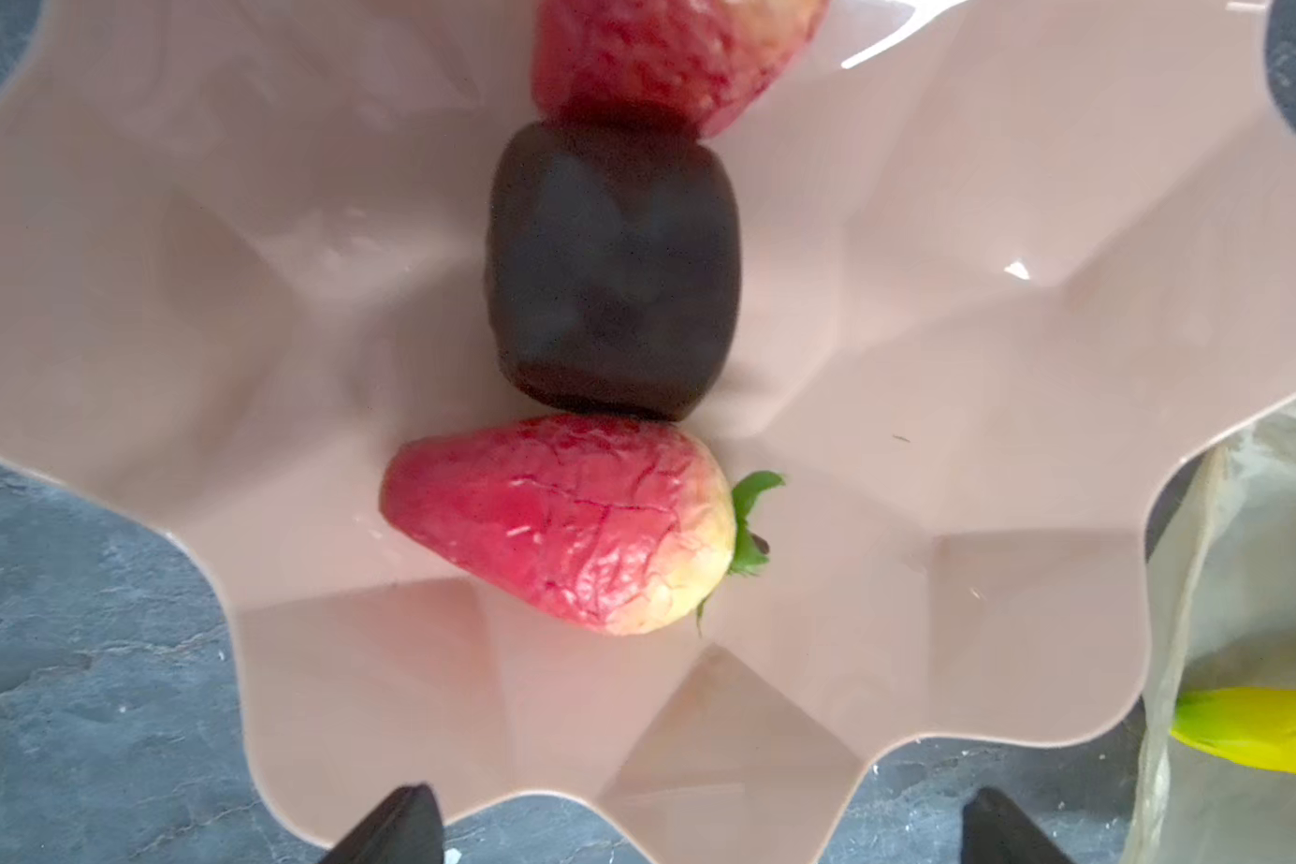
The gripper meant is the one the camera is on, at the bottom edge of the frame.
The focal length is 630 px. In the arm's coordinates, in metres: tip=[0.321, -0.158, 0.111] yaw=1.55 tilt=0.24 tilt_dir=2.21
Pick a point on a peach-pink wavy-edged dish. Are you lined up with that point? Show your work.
Peach-pink wavy-edged dish: pixel (1047, 471)
Spot straight below the gripper: (619, 541)
Error right in the picture ≈ 0.107 m
Error up in the picture ≈ 0.026 m
Picture right, in the arm's axes = (cos(yaw), sin(yaw)) = (cos(1.55), sin(1.55)) = (0.021, 1.000)
Picture up, in the arm's axes = (-sin(yaw), cos(yaw)) = (-1.000, 0.021)
Move = error right × picture right + error up × picture up = 0.107 × (0.021, 1.000) + 0.026 × (-1.000, 0.021) = (-0.024, 0.108) m
Target = tip + move = (0.321, -0.158) + (-0.024, 0.108) = (0.297, -0.050) m
Length of the move = √((-0.024)² + 0.108²) = 0.111 m
Lined up (within 0.02 m)? 0.111 ≥ 0.02, so no
